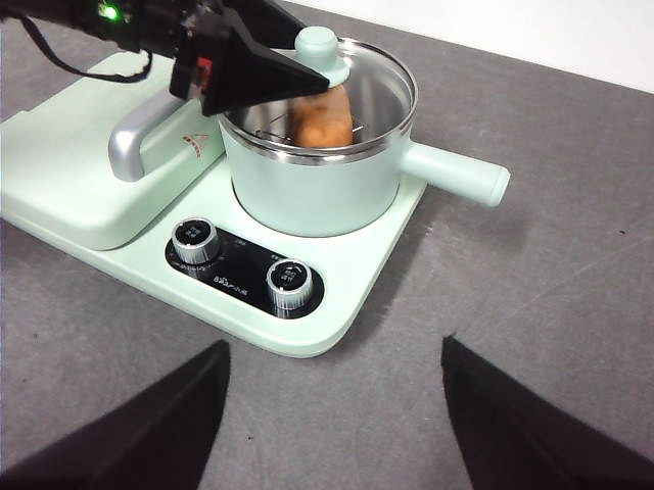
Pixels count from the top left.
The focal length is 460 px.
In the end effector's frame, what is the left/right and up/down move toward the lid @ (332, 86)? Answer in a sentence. The in-plane displacement from the gripper axis to the lid @ (332, 86) amounts to 0.2 cm left and 5.7 cm up.
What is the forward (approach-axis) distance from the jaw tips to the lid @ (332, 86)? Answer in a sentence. Along the gripper's pointing direction, the lid @ (332, 86) lies ahead of the fingertips by 25.3 cm.
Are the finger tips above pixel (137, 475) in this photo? Yes.
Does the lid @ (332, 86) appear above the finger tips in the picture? Yes.
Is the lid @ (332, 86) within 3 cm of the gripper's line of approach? no
